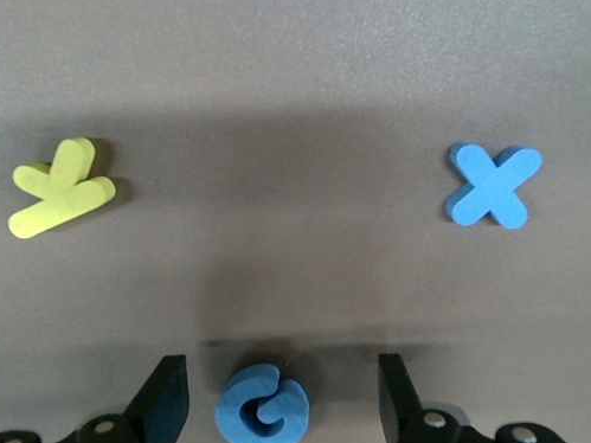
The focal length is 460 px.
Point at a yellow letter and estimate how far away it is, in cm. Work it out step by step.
Location: (60, 188)
Opposite edges: (40, 163), (68, 220)
Size in the image = √((68 − 40)² + (220 − 163)²) = 64 px
Actual size ≈ 2.0 cm
Depth = focal length × actual size ÷ size in the image = 460 × 2.0 ÷ 64 = 14.4 cm
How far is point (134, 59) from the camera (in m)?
0.135
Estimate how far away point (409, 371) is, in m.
0.157
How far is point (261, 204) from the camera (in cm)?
14.5
